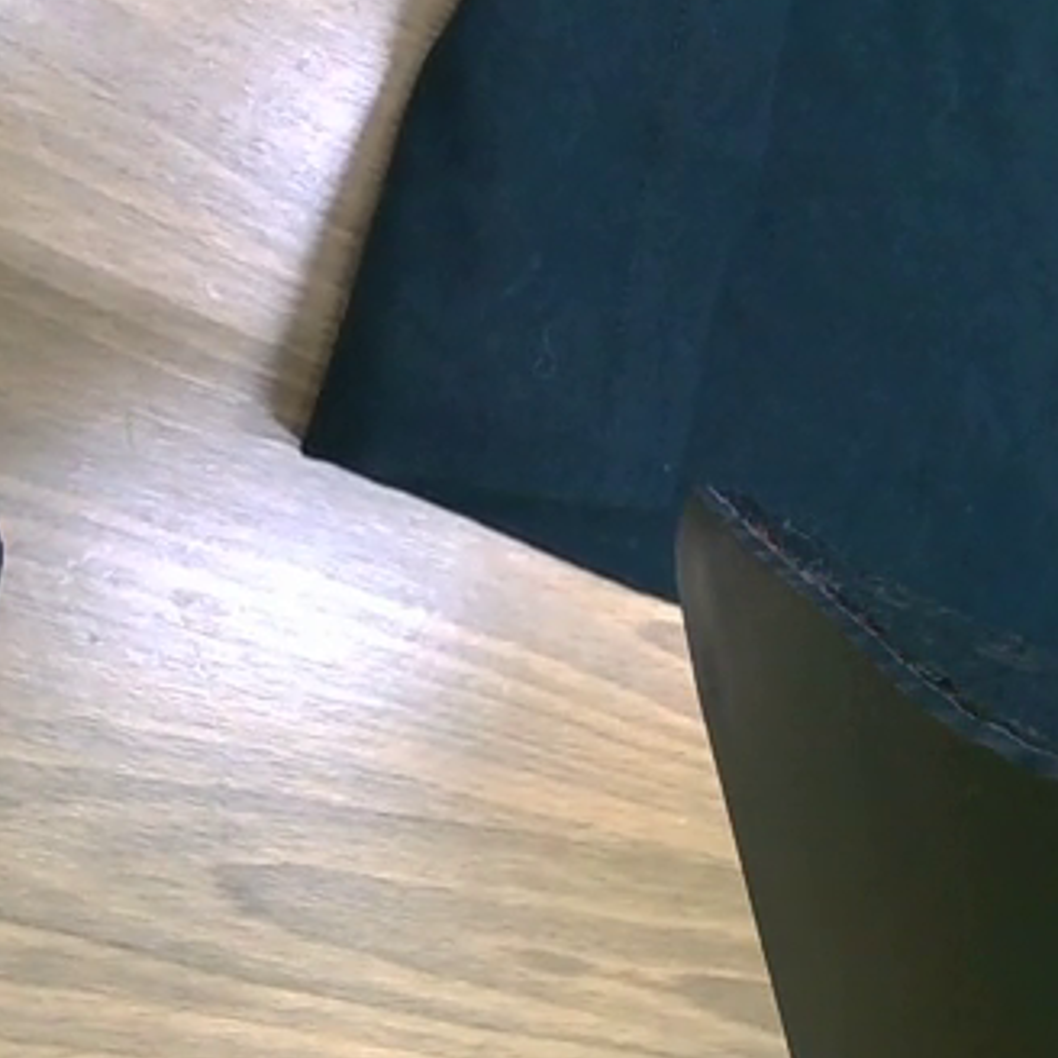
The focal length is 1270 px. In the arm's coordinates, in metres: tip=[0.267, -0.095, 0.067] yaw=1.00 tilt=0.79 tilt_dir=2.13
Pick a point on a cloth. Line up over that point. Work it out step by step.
Cloth: at (901, 153)
Spot straight below the gripper: (205, 420)
Error right in the picture ≈ 0.136 m
Error up in the picture ≈ 0.041 m
Picture right, in the arm's axes = (cos(yaw), sin(yaw)) = (cos(1.00), sin(1.00)) = (0.540, 0.841)
Picture up, in the arm's axes = (-sin(yaw), cos(yaw)) = (-0.841, 0.540)
Move = error right · picture right + error up · picture up = 0.136 · (0.540, 0.841) + 0.041 · (-0.841, 0.540) = (0.039, 0.137) m
New position = tip + move = (0.267, -0.095) + (0.039, 0.137) = (0.306, 0.042) m
Distance to move = √(0.039² + 0.137²) = 0.142 m
Lined up before moving (within 0.02 m)? 0.142 ≥ 0.02, so no
